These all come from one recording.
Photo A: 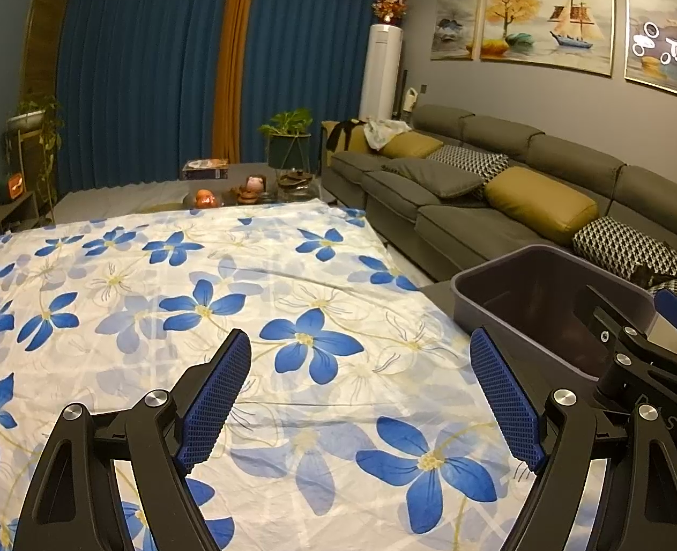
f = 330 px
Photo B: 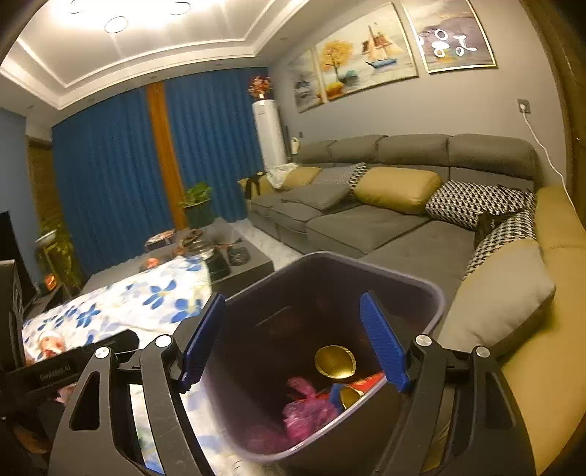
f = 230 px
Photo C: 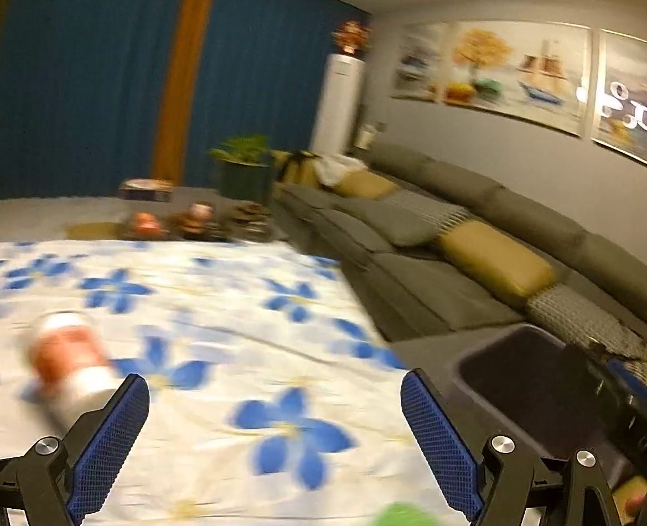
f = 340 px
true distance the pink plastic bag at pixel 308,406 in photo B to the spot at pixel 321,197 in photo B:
158.3 centimeters
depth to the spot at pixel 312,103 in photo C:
319.5 centimeters
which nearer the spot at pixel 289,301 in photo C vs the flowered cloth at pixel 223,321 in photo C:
The flowered cloth at pixel 223,321 in photo C
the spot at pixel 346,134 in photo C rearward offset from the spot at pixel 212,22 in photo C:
78.2 centimeters
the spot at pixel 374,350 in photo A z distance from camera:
32.0 centimeters
